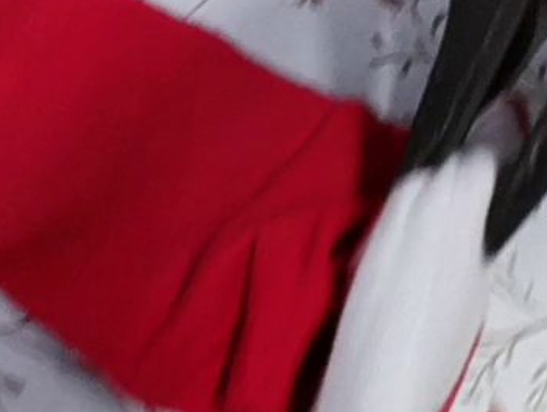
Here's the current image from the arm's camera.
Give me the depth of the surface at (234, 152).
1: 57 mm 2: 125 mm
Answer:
2
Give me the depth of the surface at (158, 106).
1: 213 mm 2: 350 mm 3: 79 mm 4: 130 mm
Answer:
4
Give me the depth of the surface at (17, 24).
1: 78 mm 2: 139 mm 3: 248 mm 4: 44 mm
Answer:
2
